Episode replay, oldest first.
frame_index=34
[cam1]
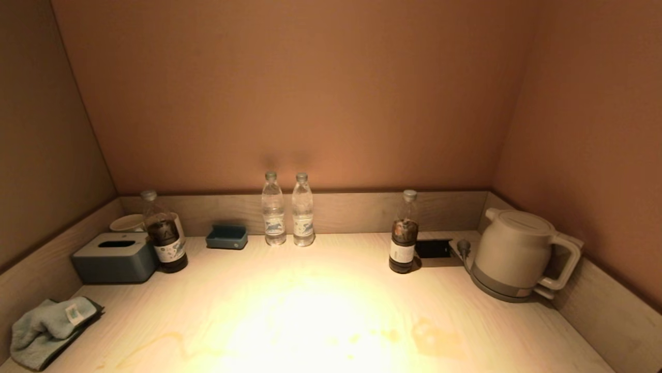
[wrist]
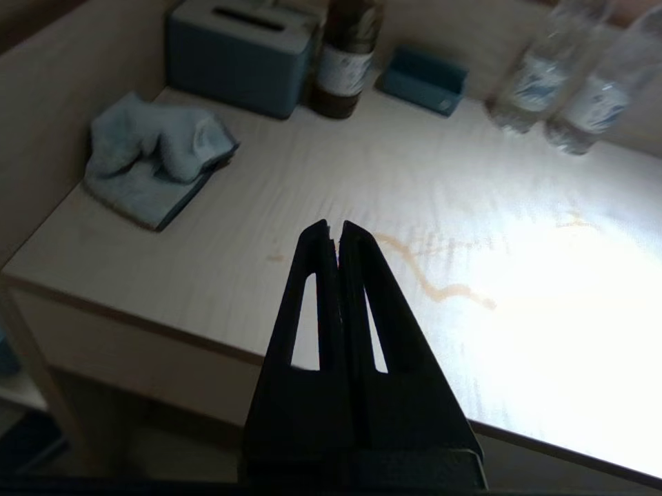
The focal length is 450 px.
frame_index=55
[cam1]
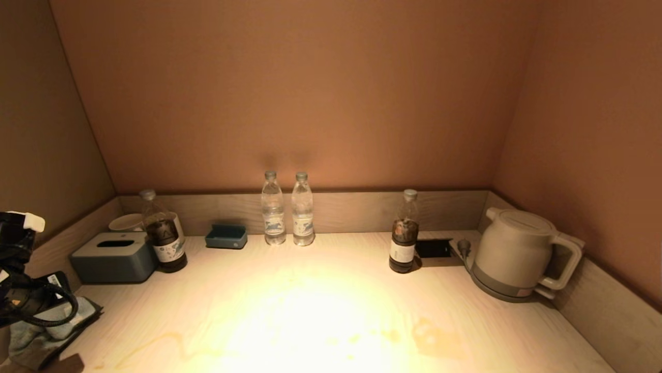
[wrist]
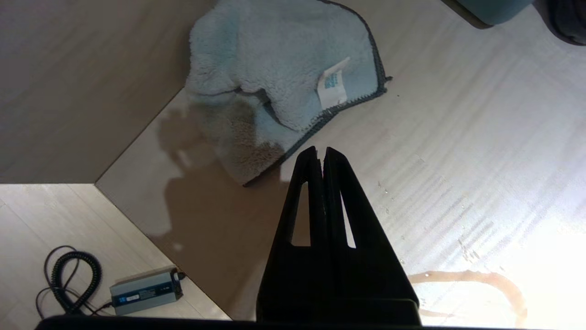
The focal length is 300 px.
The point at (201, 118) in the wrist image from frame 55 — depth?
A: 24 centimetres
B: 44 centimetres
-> A
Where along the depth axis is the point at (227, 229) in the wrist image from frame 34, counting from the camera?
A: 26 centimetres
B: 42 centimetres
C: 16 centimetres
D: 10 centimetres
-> B
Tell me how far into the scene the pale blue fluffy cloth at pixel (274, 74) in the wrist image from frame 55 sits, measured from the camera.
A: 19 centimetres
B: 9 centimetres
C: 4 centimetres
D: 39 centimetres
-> A
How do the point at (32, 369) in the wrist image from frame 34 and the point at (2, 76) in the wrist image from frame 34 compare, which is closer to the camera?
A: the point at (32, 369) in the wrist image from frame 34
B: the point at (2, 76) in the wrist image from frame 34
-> B
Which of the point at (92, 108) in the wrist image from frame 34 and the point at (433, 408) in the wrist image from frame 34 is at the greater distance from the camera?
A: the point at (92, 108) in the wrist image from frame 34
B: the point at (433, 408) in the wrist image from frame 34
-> A
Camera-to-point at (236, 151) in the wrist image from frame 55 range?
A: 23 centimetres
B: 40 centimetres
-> A
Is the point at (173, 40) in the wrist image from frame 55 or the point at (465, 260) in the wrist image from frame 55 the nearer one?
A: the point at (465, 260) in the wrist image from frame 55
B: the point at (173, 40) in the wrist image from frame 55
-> B
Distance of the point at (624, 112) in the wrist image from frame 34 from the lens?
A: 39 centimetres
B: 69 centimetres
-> B
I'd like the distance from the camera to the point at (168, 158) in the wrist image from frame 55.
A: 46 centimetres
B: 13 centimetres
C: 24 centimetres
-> C
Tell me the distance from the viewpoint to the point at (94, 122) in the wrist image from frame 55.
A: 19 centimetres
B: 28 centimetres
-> A
